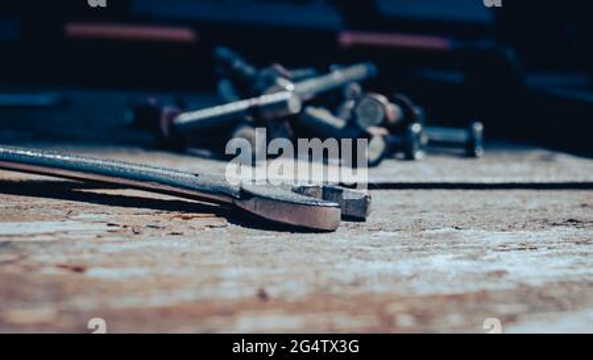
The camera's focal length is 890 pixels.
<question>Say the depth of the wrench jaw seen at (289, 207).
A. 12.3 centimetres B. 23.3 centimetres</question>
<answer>B</answer>
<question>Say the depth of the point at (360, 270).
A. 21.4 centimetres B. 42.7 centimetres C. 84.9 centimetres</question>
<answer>A</answer>
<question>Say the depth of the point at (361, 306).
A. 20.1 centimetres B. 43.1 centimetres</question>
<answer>A</answer>
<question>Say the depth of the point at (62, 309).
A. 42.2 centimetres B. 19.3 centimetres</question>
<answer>B</answer>
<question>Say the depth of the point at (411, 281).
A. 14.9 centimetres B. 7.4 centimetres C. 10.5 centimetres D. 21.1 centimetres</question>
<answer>D</answer>
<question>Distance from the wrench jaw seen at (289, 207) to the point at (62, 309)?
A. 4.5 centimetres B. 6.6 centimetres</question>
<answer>B</answer>
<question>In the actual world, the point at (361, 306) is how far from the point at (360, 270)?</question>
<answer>1.5 centimetres</answer>
